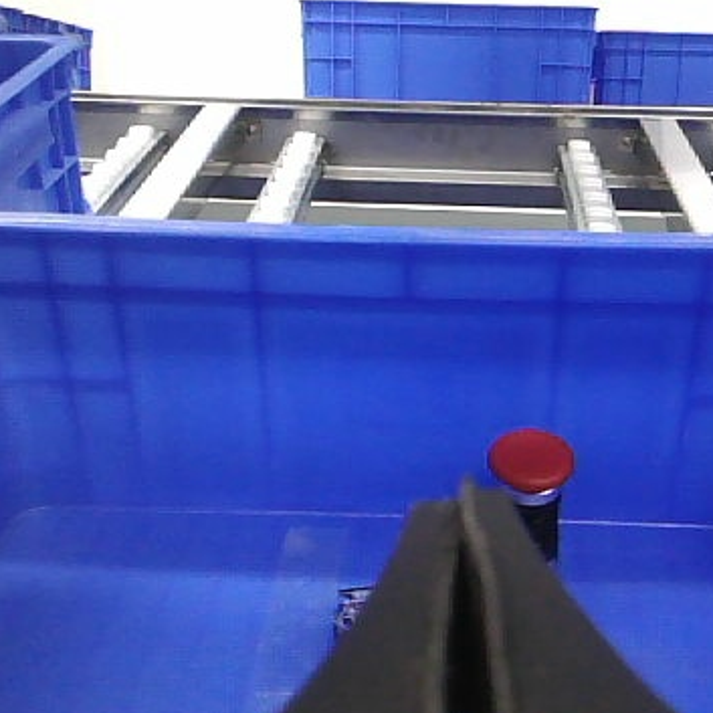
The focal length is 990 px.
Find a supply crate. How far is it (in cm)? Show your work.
Pixel: (382, 51)
Edges: (306, 48), (591, 56)
Apparent size = √((591 − 306)² + (56 − 48)²) = 285 px
True size ≈ 40.8 cm
Depth = focal length × true size / apparent size = 990 × 40.8 / 285 = 141.7 cm
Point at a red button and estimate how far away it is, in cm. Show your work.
Pixel: (532, 459)
Edges: (489, 461), (574, 461)
Apparent size = 574 − 489 = 85 px
True size ≈ 3.7 cm
Depth = focal length × true size / apparent size = 990 × 3.7 / 85 = 43.1 cm
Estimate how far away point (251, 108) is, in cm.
107.4
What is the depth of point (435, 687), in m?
0.076
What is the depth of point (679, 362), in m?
0.463
